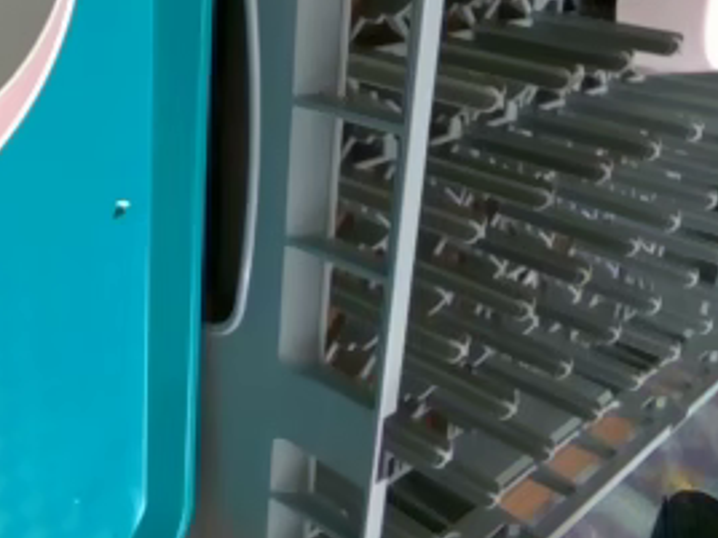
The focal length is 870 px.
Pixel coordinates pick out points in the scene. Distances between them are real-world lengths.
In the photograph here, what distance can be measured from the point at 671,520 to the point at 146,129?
0.832 feet

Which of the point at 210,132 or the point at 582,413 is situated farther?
the point at 582,413

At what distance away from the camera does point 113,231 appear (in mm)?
318

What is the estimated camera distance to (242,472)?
0.375m

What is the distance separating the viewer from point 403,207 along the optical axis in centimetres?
28.4

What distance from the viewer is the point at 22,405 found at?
31.2 cm

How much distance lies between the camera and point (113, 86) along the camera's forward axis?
0.970 feet

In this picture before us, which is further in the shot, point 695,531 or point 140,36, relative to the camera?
point 140,36

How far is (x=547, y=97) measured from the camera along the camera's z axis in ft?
1.681

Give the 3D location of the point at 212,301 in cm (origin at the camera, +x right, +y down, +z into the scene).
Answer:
(-6.0, 1.3, 35.1)

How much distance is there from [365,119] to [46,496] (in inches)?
7.69

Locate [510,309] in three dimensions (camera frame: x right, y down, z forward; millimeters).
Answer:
(66, 17, 405)

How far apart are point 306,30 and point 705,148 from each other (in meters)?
0.442

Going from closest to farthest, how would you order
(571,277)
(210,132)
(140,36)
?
(140,36) < (210,132) < (571,277)

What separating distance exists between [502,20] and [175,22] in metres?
0.212

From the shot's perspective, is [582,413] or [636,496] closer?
[582,413]

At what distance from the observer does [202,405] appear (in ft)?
1.238

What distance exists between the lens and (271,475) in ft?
1.196

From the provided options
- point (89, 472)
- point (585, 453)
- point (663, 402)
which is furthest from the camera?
point (663, 402)

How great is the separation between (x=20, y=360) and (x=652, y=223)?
36.6 centimetres

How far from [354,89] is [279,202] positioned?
5.1 centimetres

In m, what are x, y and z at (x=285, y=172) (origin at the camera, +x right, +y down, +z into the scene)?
(-0.027, -0.034, 0.308)

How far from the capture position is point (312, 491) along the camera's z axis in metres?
0.365
